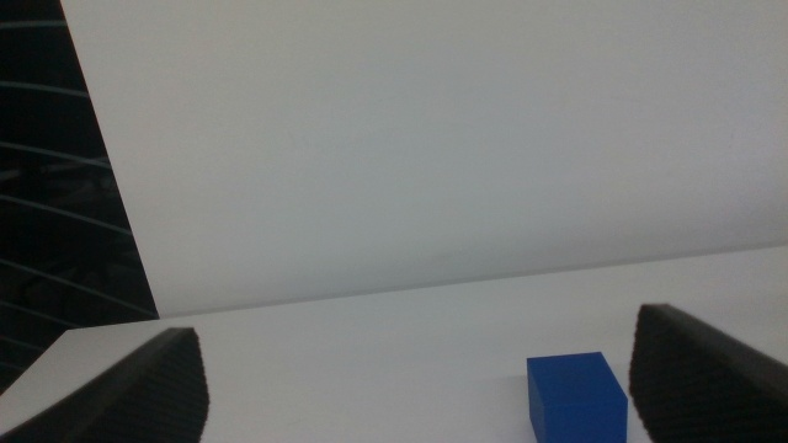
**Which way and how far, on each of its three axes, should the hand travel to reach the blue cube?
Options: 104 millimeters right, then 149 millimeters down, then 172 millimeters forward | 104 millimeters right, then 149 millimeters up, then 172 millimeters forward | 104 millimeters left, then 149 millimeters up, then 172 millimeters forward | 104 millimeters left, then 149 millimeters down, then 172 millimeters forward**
104 millimeters right, then 149 millimeters down, then 172 millimeters forward

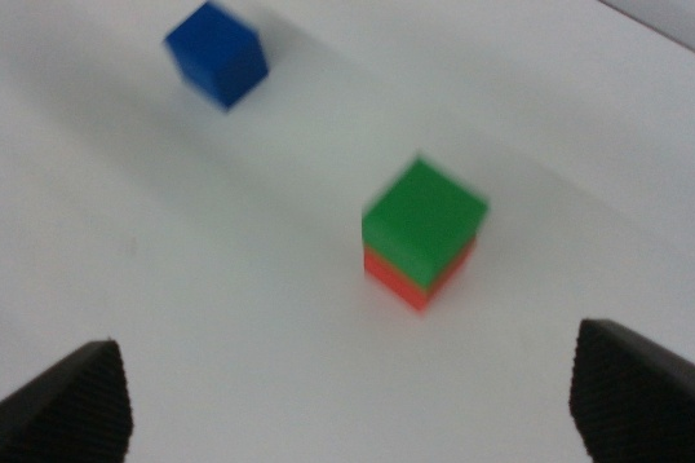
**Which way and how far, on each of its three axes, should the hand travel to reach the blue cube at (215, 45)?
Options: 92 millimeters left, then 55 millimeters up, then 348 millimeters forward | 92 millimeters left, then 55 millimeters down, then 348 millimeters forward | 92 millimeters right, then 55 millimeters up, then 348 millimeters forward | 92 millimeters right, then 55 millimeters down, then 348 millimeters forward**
92 millimeters left, then 55 millimeters up, then 348 millimeters forward

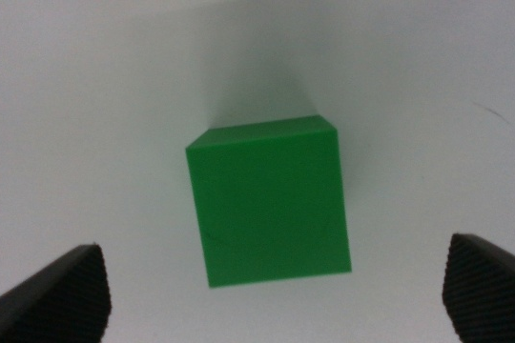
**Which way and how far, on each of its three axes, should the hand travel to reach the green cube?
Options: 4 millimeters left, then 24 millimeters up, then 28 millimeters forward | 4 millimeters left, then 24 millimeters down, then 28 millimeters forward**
4 millimeters left, then 24 millimeters up, then 28 millimeters forward

